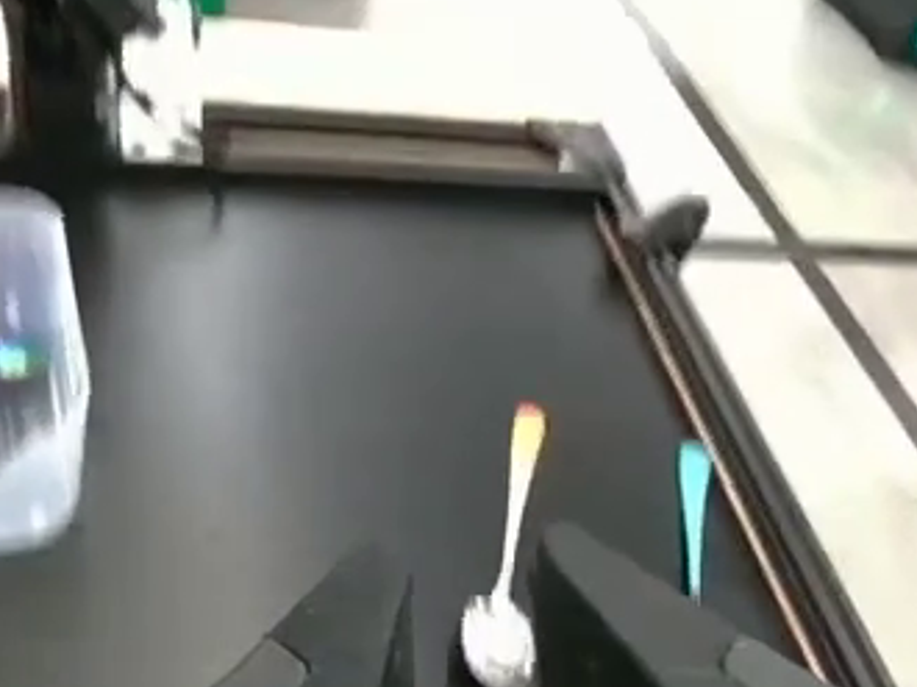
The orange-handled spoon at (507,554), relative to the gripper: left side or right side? My answer: right.
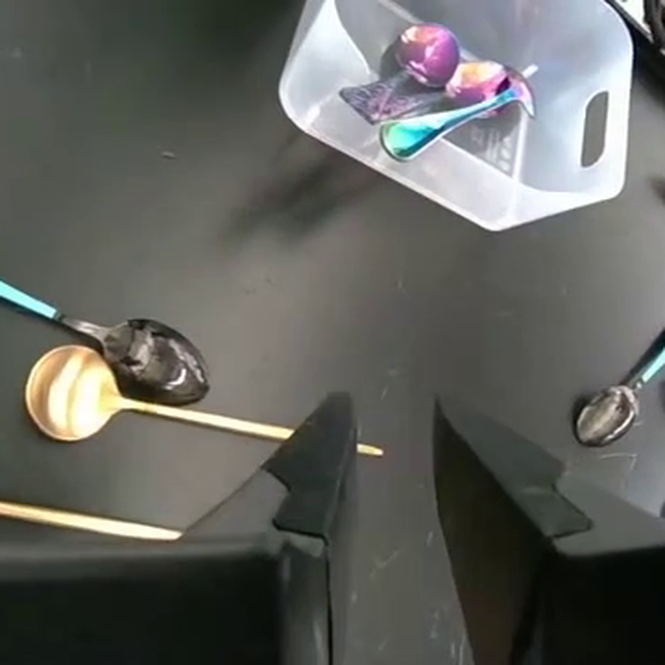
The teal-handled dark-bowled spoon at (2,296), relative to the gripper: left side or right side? My answer: left.
